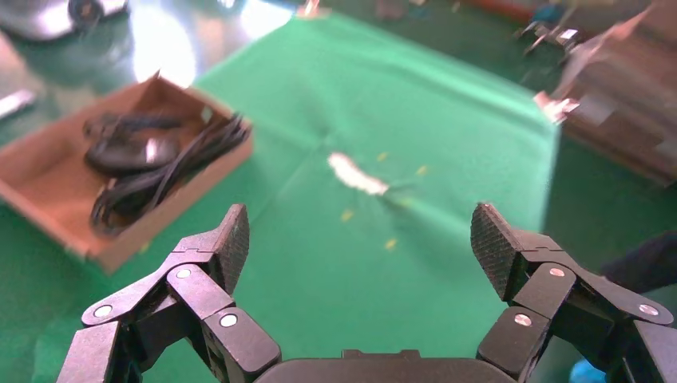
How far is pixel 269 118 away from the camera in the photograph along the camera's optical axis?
21.82 inches

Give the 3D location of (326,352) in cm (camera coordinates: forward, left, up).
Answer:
(35.4, 1.4, -16.0)

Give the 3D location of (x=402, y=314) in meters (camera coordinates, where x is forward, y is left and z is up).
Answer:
(0.388, -0.071, -0.133)

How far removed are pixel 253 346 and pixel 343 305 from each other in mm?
321

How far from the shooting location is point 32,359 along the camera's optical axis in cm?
31.4

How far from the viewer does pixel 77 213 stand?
412 millimetres

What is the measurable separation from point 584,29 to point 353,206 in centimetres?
284.7

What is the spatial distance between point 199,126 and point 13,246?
0.851 ft

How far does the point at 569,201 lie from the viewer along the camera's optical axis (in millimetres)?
1577

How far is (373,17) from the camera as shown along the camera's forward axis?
2419 mm

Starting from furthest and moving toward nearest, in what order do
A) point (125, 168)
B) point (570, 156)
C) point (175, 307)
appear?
point (570, 156) > point (125, 168) > point (175, 307)

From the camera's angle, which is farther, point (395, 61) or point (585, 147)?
point (585, 147)

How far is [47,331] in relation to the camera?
12.97 inches

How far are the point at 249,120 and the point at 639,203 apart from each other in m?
1.882

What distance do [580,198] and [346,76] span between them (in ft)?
4.799

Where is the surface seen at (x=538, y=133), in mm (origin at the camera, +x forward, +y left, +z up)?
(630, -363, 113)

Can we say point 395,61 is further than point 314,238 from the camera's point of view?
Yes

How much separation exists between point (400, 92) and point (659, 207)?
170.2 cm

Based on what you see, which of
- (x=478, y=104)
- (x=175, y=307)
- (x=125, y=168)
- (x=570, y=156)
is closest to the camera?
(x=175, y=307)

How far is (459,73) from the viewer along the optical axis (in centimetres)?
70.8

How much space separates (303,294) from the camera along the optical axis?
0.387 m

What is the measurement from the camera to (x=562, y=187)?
1.623 m

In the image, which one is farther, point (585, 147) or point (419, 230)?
point (585, 147)
